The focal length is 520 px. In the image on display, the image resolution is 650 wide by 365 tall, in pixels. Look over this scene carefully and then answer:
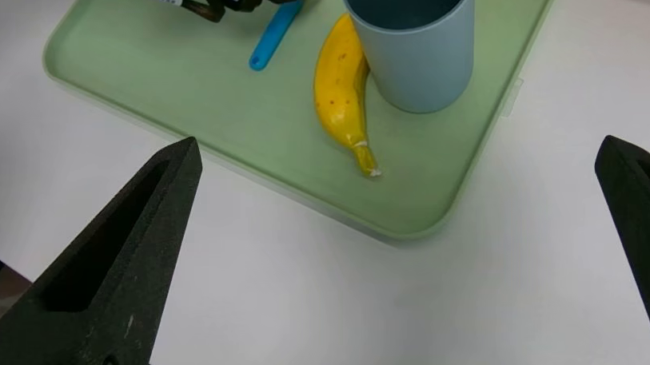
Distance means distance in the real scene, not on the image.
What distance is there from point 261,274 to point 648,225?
0.283 meters

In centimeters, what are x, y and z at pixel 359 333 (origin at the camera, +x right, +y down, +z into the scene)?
(2.1, 9.3, 32.0)

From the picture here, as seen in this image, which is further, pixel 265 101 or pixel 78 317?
pixel 265 101

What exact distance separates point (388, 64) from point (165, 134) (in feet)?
0.647

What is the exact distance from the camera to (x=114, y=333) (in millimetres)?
77

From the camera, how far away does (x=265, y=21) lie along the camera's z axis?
0.419m

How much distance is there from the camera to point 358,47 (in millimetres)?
348

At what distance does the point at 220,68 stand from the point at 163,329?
20.0cm

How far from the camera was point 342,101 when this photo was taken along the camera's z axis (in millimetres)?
342

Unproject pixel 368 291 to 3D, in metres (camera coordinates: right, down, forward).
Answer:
(0.028, 0.068, 0.327)

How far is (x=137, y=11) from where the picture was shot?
0.460m

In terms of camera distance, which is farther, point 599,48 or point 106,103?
point 106,103

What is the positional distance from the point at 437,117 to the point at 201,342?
217 millimetres

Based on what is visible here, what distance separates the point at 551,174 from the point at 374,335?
5.90 inches

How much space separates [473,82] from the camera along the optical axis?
0.353 meters

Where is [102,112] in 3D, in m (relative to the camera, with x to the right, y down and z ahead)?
(-0.182, -0.058, 0.434)

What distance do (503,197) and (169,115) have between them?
0.259m

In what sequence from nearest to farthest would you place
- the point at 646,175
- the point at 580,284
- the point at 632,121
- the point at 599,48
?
1. the point at 646,175
2. the point at 580,284
3. the point at 632,121
4. the point at 599,48

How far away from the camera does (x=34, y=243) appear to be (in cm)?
40.7

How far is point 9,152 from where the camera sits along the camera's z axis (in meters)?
0.445

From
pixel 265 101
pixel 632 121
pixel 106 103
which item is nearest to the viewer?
pixel 632 121

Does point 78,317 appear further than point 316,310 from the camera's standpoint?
No

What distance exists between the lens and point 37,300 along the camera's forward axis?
7.6 cm
